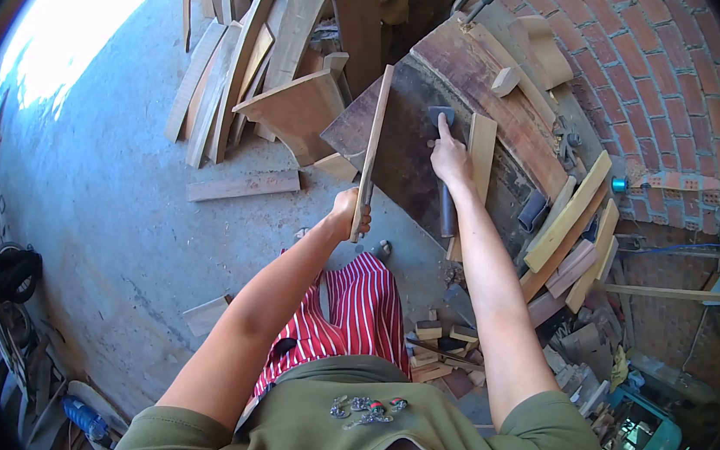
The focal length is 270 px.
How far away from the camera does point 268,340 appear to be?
0.276m

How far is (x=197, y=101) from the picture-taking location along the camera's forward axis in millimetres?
917

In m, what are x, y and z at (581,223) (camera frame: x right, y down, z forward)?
(0.610, -0.010, 0.549)

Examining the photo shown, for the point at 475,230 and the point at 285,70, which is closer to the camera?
the point at 475,230

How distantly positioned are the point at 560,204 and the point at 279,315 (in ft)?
2.192

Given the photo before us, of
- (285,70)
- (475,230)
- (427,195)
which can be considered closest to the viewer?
(475,230)

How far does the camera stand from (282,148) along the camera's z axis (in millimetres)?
1145

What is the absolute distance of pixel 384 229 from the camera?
1.248 meters

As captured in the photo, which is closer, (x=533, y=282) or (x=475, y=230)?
(x=475, y=230)

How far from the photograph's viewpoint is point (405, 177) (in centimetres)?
51.0

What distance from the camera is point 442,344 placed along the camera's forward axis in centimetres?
132.2

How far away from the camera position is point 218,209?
110.8 cm

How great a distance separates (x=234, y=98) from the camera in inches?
33.51

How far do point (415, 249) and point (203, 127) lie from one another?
3.837 feet

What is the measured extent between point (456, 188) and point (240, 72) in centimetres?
85.1

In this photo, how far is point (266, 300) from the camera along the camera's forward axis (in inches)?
11.20

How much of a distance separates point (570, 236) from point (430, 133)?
0.470m

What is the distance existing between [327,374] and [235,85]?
0.958 m

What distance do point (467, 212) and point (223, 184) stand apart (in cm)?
100.7

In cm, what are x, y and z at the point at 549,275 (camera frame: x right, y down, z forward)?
(49.5, 12.8, 56.2)

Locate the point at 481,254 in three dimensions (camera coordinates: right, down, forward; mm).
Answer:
(163, 40, 332)

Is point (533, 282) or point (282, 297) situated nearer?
point (282, 297)

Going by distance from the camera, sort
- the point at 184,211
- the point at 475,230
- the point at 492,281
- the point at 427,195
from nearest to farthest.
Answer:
the point at 492,281, the point at 475,230, the point at 427,195, the point at 184,211
